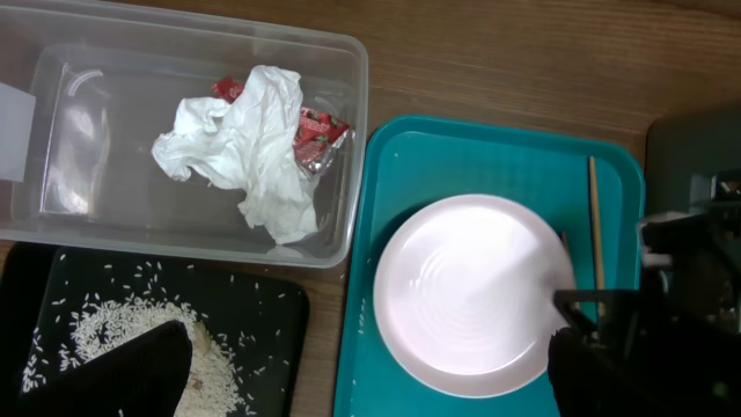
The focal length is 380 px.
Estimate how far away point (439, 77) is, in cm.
41.0
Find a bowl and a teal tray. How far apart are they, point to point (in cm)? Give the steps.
Bowl: pixel (475, 264), depth ~ 37.6 cm
Teal tray: pixel (435, 158), depth ~ 40.2 cm
Difference in the image plane ~ 11.5 cm
Depth difference = 40.2 - 37.6 = 2.6 cm
Distance = sqrt(difference in the image plane**2 + depth difference**2) = sqrt(11.5**2 + 2.6**2) = 11.8 cm
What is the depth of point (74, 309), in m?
0.363
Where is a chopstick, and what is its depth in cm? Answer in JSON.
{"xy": [593, 168], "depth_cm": 41.3}
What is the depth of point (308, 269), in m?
0.387
